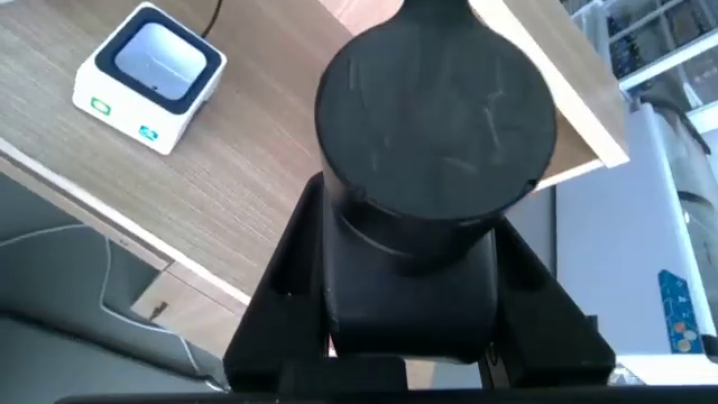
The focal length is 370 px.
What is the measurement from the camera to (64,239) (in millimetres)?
846

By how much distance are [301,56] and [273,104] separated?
109 millimetres

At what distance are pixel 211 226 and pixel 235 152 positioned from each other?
9.7 cm

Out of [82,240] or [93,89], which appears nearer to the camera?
[93,89]

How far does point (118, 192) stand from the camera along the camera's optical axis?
349mm

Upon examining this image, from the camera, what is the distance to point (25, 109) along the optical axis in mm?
326

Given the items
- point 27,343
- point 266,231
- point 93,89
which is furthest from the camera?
point 27,343

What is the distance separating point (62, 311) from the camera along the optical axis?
811 mm

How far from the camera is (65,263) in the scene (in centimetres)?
83.6

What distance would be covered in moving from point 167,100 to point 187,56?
2.23 inches

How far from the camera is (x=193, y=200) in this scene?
15.31 inches

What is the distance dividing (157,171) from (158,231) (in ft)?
0.21

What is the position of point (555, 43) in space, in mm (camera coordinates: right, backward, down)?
(230, -418, -180)

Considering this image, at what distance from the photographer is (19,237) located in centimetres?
80.2

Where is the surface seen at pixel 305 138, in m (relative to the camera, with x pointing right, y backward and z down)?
(-0.071, -0.508, -0.085)

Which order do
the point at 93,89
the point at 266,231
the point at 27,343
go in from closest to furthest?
the point at 93,89
the point at 266,231
the point at 27,343

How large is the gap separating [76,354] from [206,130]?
0.69 metres

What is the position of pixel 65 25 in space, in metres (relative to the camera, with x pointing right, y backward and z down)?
(-0.296, -0.368, -0.177)

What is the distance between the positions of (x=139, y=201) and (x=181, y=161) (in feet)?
0.20

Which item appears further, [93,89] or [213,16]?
[213,16]

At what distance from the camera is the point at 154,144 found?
0.36 metres

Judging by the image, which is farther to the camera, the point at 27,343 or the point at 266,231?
the point at 27,343

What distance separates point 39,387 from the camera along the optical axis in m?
0.72
